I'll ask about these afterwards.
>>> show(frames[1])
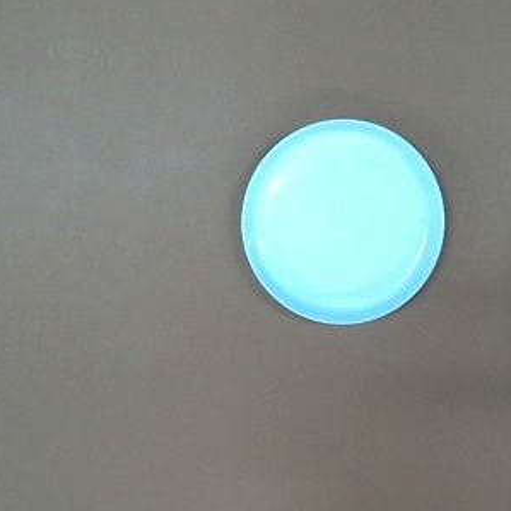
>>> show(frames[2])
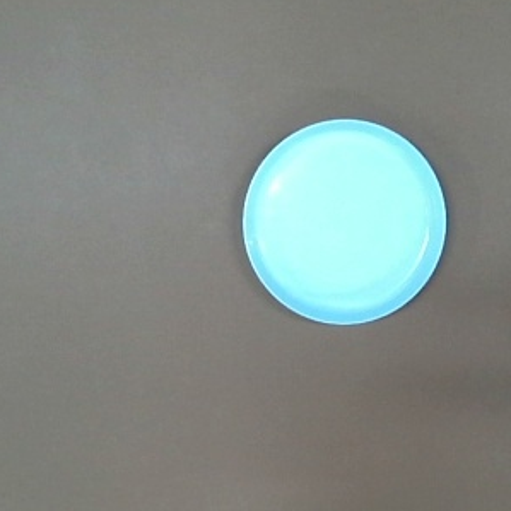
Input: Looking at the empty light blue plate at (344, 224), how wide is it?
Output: 0.185 m.
